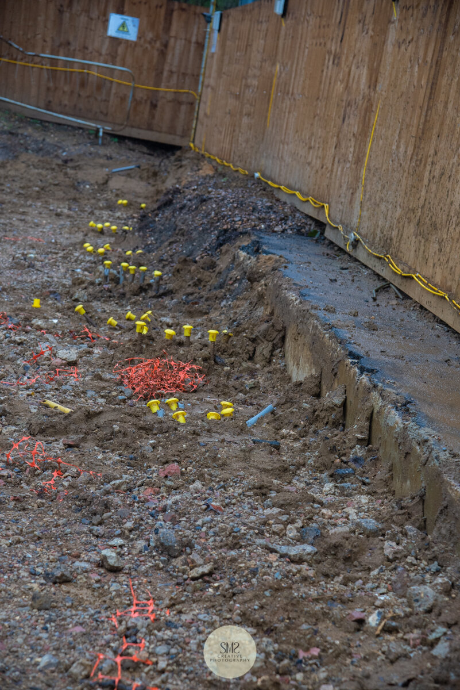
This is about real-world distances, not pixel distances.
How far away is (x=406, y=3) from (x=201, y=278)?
3.08 m

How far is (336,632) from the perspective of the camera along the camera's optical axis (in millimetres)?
2090

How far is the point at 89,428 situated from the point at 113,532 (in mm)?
1024

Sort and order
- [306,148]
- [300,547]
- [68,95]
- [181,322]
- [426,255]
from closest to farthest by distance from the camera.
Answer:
[300,547] → [426,255] → [181,322] → [306,148] → [68,95]

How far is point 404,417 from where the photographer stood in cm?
282

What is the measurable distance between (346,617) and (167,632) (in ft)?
2.13

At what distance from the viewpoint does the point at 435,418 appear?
278cm

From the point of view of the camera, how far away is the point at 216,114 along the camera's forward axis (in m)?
10.4

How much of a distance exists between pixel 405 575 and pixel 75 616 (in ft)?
4.13

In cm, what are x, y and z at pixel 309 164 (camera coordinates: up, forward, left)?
(205, 664, -90)

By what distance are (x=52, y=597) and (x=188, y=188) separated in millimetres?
7412

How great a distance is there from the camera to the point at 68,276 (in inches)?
255

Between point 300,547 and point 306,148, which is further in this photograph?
point 306,148

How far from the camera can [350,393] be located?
3.41m

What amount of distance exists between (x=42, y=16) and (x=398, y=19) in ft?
30.1

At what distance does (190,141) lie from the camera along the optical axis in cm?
1204

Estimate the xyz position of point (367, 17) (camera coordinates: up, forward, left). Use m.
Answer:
(3.03, 5.43, -1.28)

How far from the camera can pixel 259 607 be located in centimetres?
218

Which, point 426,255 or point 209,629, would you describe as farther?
point 426,255

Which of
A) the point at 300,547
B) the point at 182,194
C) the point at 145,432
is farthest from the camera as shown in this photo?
the point at 182,194

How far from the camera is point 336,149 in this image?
596 centimetres

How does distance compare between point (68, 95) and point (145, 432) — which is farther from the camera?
point (68, 95)

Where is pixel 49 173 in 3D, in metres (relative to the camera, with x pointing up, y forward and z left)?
(2.92, 10.03, 3.08)
